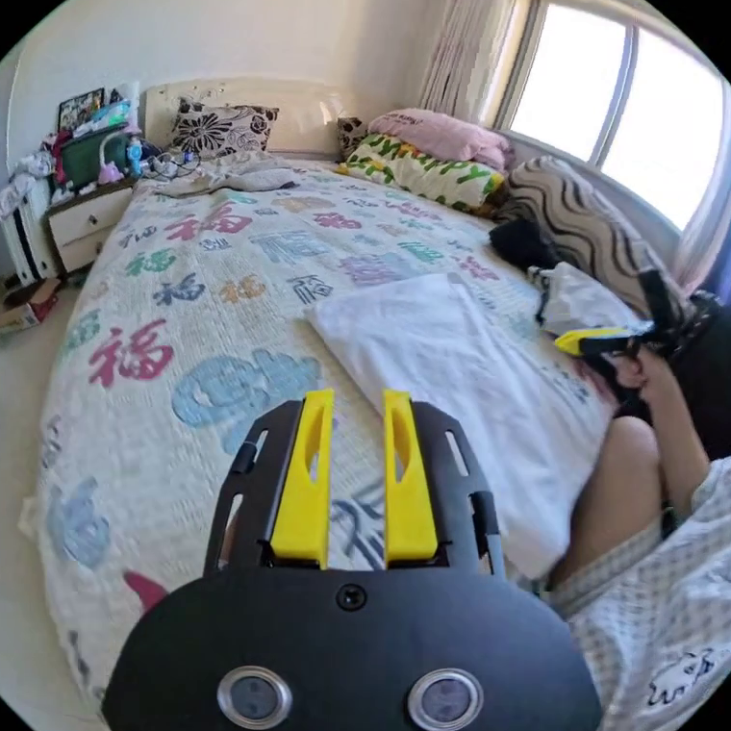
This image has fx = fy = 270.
Query: Checking: how far is the spot at (313, 288) from my camera right now? No need to be exact.
Result: It's roughly 0.42 metres from the lens.
Query: In this picture, how far from the camera is the spot at (508, 205)? No need to be exact.
Result: About 1.27 metres.
Query: So which is further, the spot at (522, 294) or the spot at (444, 496)?
Result: The spot at (522, 294), it's more distant.
Query: I need the actual distance from the spot at (444, 496) to the spot at (450, 184), not the on-screen one. No need to be exact.
Result: About 1.58 metres, straight-line.
Query: The spot at (450, 184) closer than 1.9 metres to the lens? (yes/no)
Result: yes
Query: Give me the range from the camera to the spot at (306, 233). No need to be exact.
Result: Estimated at 0.59 metres.
